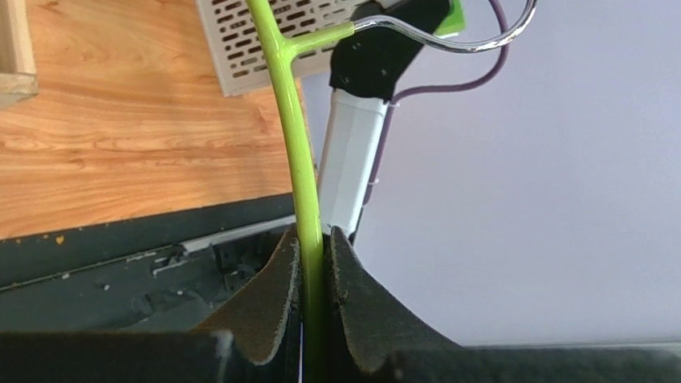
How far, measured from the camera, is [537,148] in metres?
0.854

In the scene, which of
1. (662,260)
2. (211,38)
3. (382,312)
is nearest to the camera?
(382,312)

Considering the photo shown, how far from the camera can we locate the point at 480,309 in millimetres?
912

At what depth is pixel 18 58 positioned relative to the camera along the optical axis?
361mm

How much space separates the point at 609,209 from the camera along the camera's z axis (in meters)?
0.823

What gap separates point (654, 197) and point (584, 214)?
9.9 cm

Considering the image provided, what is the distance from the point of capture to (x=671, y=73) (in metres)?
0.776

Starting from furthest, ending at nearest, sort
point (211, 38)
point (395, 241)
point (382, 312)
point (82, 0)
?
point (395, 241) > point (211, 38) > point (82, 0) > point (382, 312)

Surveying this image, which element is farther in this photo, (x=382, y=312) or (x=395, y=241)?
(x=395, y=241)

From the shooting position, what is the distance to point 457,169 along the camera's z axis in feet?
2.969

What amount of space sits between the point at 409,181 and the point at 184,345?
3.005 ft

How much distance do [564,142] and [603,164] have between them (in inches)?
2.55

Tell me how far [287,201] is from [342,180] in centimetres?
26.5

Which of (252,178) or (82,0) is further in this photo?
(252,178)

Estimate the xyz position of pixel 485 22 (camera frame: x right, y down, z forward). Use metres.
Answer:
(0.242, -0.285, 0.870)

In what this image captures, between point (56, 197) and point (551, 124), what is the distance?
719 mm

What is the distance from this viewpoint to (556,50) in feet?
2.725

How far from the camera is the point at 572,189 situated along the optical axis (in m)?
0.840

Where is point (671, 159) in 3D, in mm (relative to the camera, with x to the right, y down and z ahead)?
(491, -48, 786)

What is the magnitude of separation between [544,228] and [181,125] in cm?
59.4

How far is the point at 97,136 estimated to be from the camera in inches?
19.20

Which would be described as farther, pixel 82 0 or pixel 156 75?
pixel 156 75

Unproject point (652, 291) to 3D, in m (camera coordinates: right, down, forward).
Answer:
(0.472, 0.151, 0.811)
